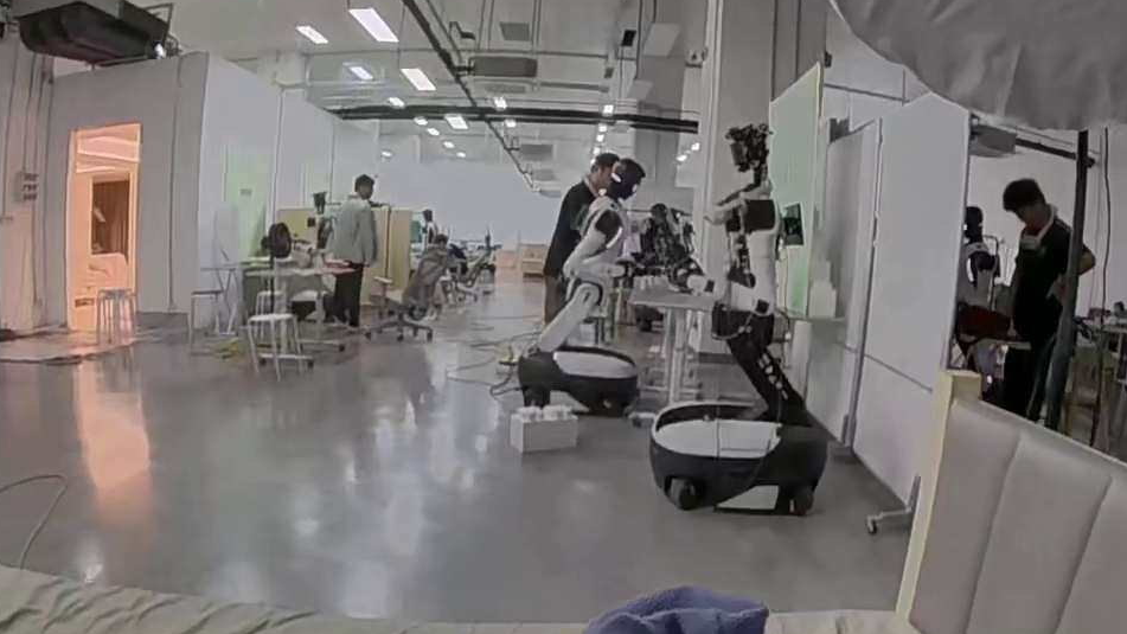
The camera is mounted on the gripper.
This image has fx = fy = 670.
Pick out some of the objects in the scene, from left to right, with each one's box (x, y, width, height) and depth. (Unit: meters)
white stool: [95, 287, 40, 54], 5.246 m
white stool: [246, 308, 64, 72], 4.797 m

